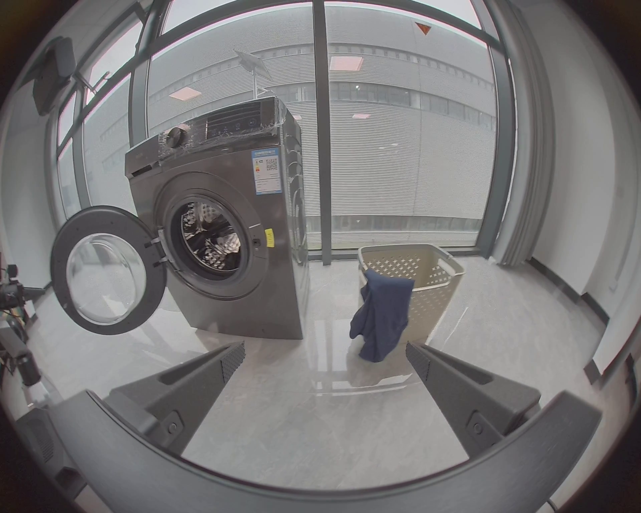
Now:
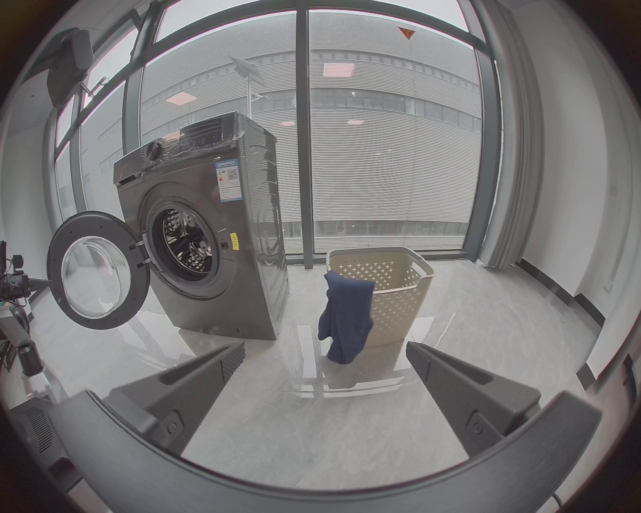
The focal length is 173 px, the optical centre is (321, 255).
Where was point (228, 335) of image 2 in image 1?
[251, 335]
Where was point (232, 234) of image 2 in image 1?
[268, 230]
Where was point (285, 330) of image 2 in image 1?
[309, 329]
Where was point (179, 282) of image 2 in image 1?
[200, 281]
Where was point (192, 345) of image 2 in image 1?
[209, 347]
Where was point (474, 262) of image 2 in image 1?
[486, 258]
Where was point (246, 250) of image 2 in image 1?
[282, 247]
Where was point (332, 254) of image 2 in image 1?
[362, 251]
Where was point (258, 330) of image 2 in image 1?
[284, 330]
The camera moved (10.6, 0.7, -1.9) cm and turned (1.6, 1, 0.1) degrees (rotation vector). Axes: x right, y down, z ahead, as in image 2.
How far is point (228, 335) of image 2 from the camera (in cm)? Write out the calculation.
Match in image 1: (251, 335)
Lens distortion: too large to triangulate
Estimated depth ≈ 69.4 cm
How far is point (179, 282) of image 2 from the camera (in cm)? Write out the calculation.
Match in image 1: (200, 281)
Lens distortion: too large to triangulate
Estimated depth ≈ 56.9 cm
